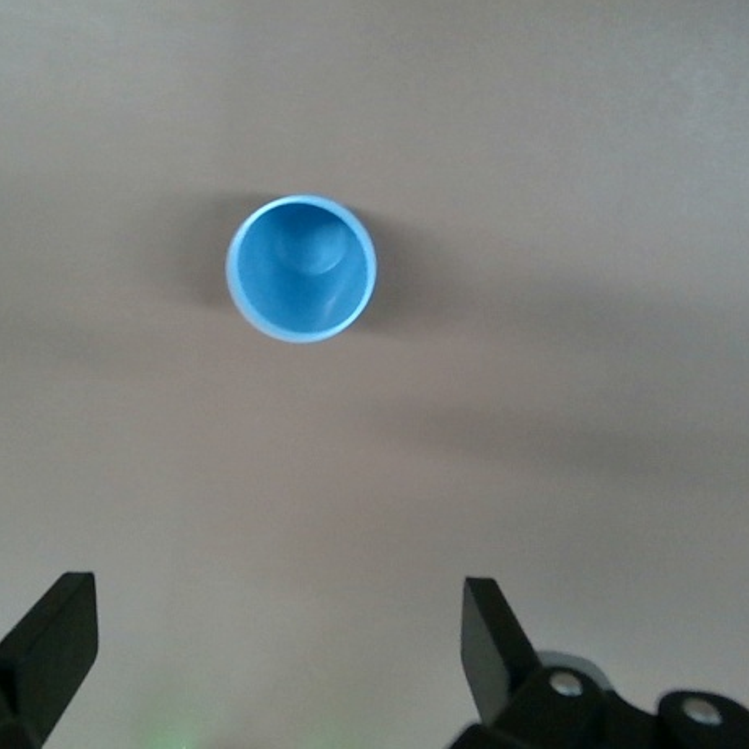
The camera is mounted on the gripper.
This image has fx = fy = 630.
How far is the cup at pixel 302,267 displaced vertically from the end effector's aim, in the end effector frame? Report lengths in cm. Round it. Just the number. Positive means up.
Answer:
+9
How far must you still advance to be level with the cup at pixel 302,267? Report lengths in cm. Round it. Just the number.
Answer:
29
